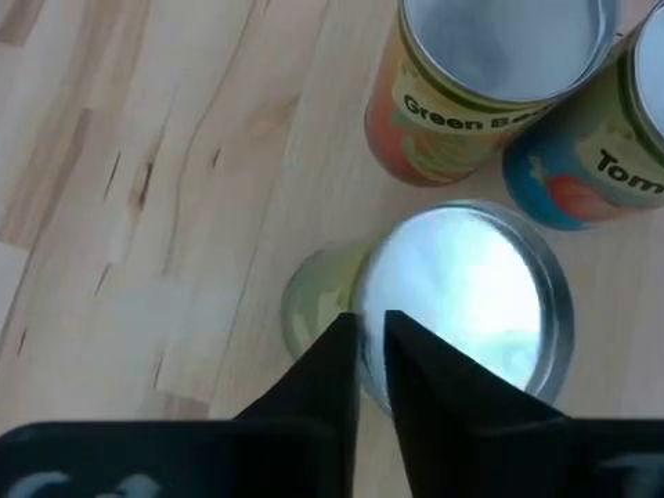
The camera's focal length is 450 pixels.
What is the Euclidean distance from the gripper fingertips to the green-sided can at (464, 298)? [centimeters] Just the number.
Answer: 3
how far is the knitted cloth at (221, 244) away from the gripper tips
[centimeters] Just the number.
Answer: knitted cloth not found
